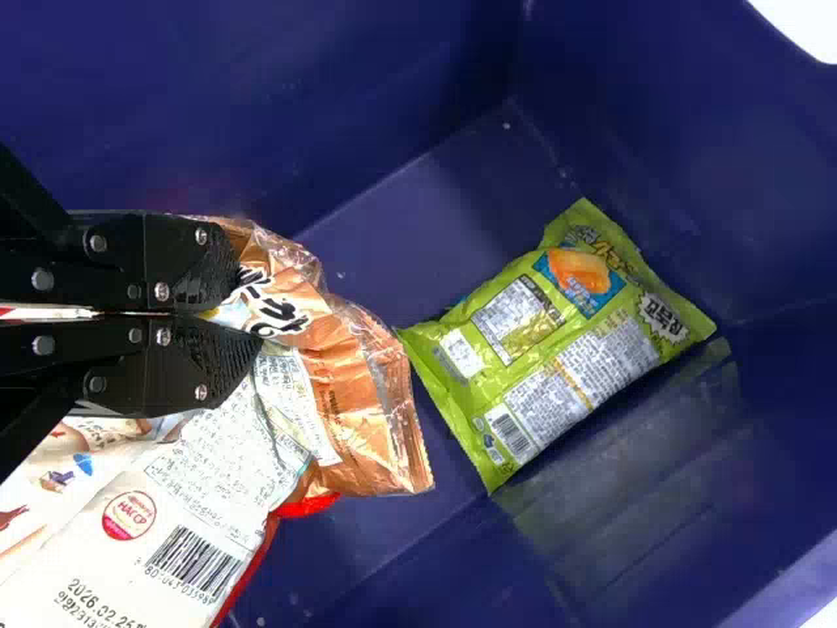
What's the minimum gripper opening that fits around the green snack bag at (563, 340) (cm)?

8.4cm.

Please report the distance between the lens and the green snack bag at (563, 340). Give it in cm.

25.9cm.

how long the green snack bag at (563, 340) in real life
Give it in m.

0.137m.

